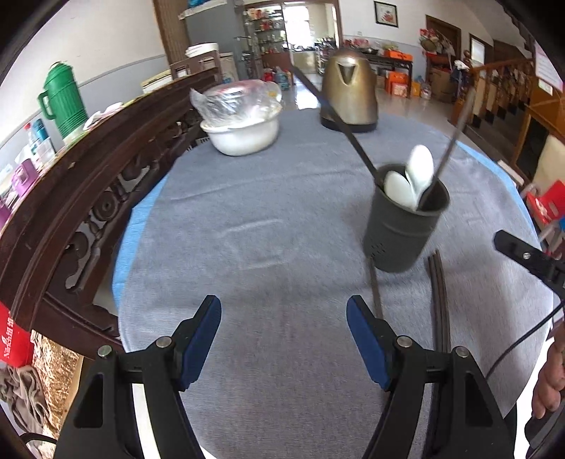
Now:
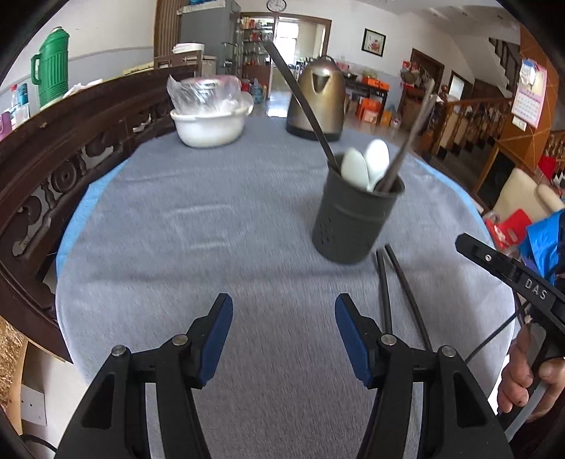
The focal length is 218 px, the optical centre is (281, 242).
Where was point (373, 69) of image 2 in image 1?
[393, 41]
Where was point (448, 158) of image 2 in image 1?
[483, 127]
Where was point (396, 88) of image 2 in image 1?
[419, 57]
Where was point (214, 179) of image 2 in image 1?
[259, 191]
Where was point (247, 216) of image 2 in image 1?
[298, 230]
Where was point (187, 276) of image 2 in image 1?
[248, 298]
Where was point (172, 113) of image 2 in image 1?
[203, 125]
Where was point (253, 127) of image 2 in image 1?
[288, 124]
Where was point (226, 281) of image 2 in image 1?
[286, 300]
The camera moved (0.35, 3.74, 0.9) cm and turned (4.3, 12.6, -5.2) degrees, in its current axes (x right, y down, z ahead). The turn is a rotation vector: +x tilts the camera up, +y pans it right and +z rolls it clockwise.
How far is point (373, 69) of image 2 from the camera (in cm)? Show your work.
Same point in image 1: (393, 41)
Lens distortion: too large to triangulate
Estimated depth ≈ 301.7 cm
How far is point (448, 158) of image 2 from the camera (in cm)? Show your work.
Same point in image 1: (483, 127)
Lens distortion: too large to triangulate
Estimated depth ≈ 212.9 cm
